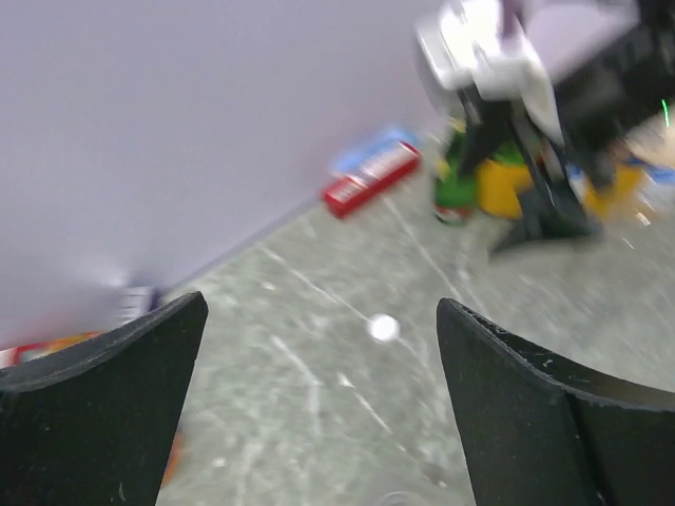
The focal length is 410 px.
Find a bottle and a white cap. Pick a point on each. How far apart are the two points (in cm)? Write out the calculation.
Bottle: pixel (456, 194), depth ≈ 61.3 cm
White cap: pixel (383, 327), depth ≈ 56.2 cm
Gap across the image ≈ 22.0 cm
Depth gap = 61.3 - 56.2 = 5.1 cm
Total distance = √(gap across the image² + depth gap²) = √(22.0² + 5.1²) = 22.6 cm
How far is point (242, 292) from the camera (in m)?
0.641
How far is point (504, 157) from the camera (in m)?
0.574
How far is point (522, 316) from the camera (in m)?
0.554
